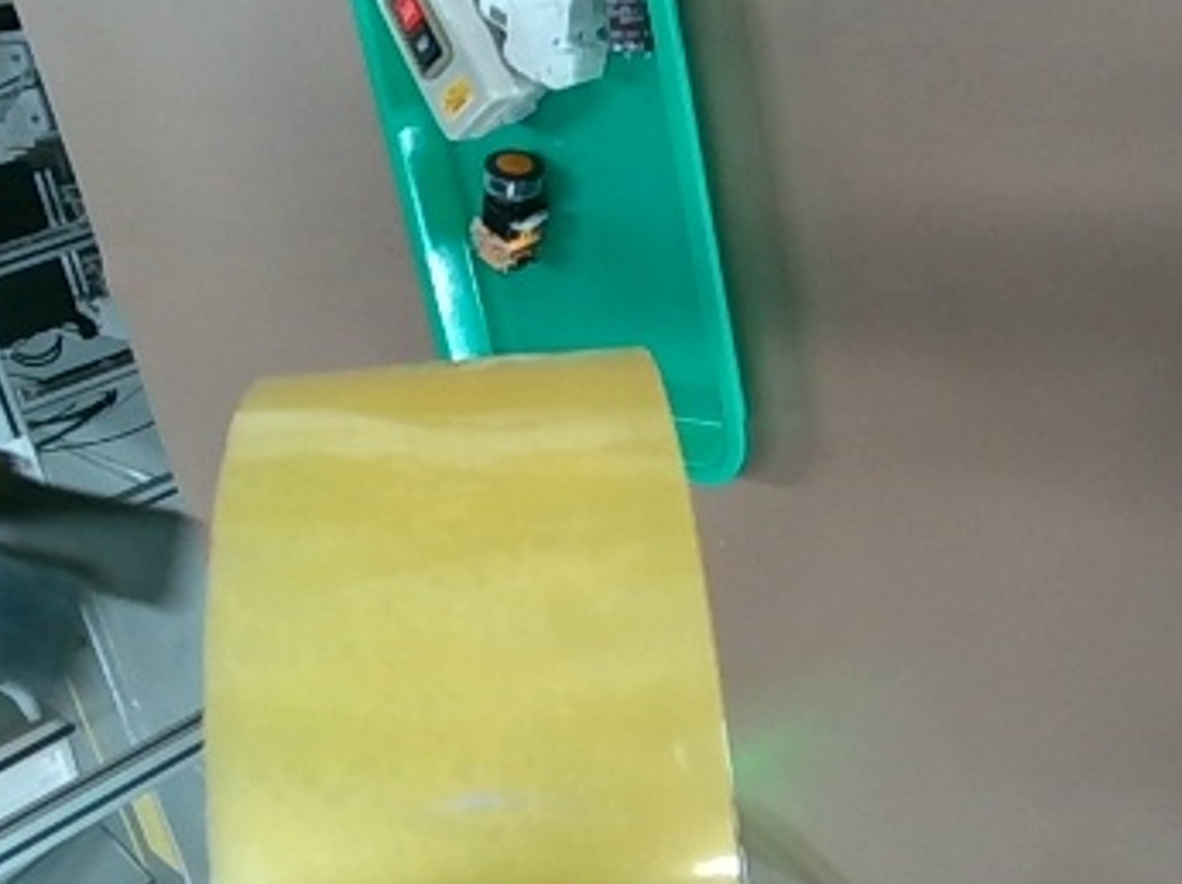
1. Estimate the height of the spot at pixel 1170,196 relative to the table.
0 millimetres
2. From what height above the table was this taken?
509 millimetres
